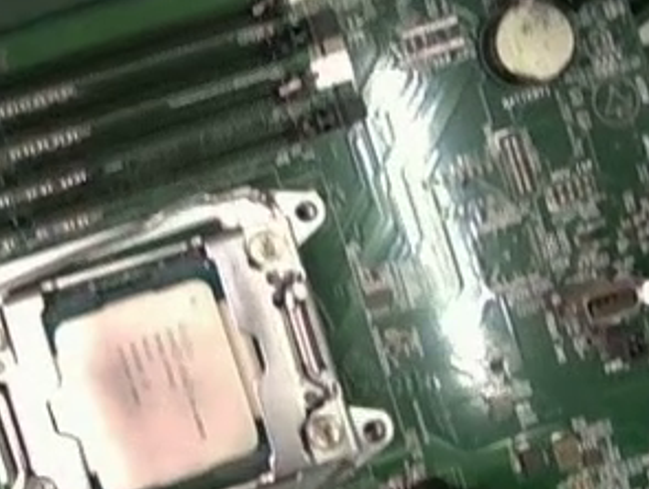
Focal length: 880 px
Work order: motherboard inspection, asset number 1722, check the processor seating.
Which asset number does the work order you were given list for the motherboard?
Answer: Asset number 1722
Find the distance between point (346, 214) and the camera. In centimeters, please. Roughly is fine. Tell me briefly.
Answer: 22 centimetres, roughly.
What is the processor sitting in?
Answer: The processor is sitting in a metal-framed socket on the circuit board.
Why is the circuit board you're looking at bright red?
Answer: It isn't red; it's green.
Compare the depth of the green motherboard at pixel (531, 234) and the cpu at pixel (155, 377); which is closer to the camera? Tell me briefly.
Answer: the cpu
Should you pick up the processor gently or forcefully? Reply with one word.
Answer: Gently
